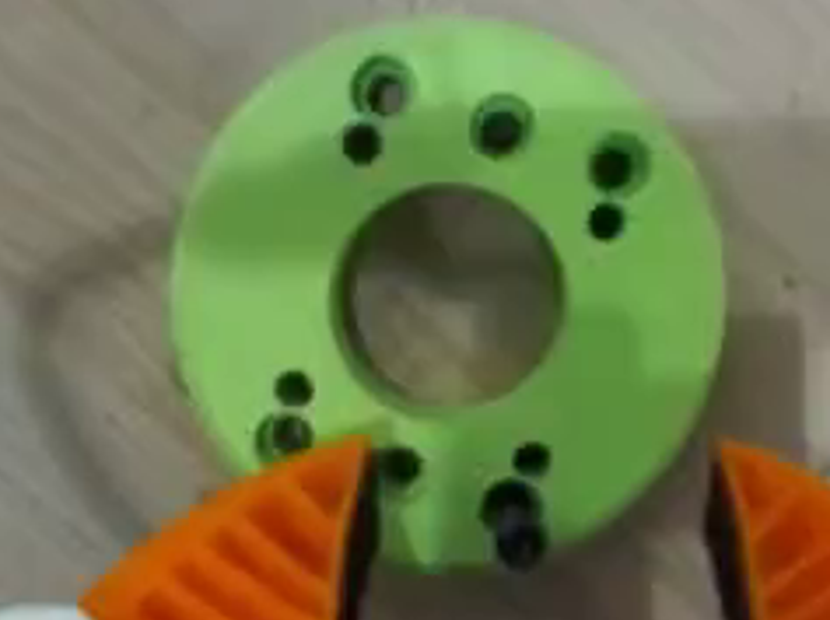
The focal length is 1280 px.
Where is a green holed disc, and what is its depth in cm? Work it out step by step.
Position in the image: (432, 103)
Endpoints: (214, 141), (690, 429)
Span in pixels = √((690 - 214)² + (429 - 141)²) = 556 px
True span ≈ 9.1 cm
Depth = focal length × true span / span in pixels = 1280 × 9.1 / 556 = 20.9 cm
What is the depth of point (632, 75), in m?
0.220
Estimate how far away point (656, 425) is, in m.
0.219
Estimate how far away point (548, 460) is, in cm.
21.8
